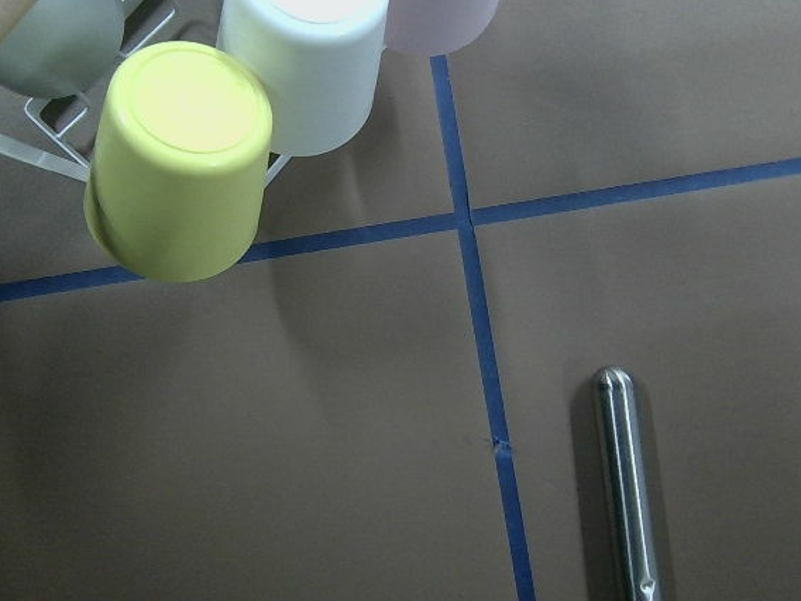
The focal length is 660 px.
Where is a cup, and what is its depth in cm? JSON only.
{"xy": [174, 192], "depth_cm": 23.3}
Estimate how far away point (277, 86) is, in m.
0.252
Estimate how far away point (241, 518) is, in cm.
37.3
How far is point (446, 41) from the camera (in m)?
0.295
